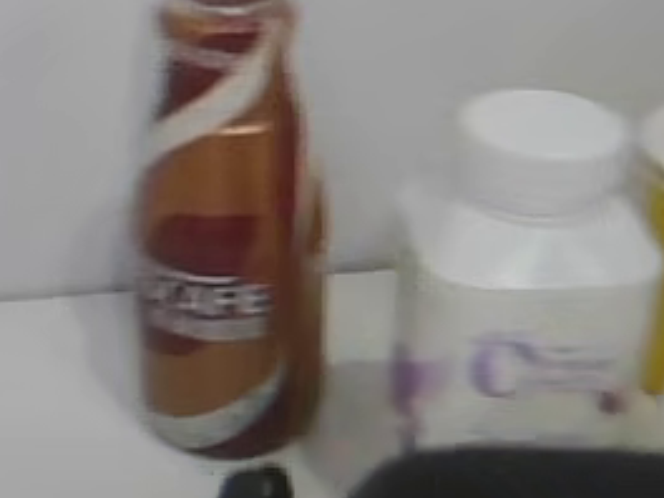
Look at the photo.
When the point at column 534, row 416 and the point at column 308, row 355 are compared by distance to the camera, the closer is the point at column 534, row 416.
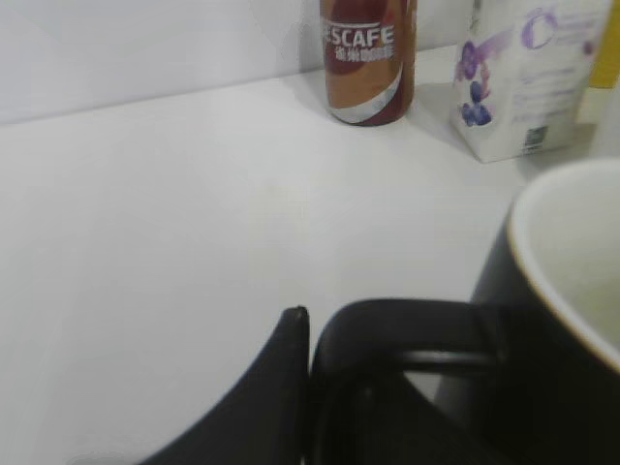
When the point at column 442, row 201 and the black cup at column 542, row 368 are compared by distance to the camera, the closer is the black cup at column 542, row 368.
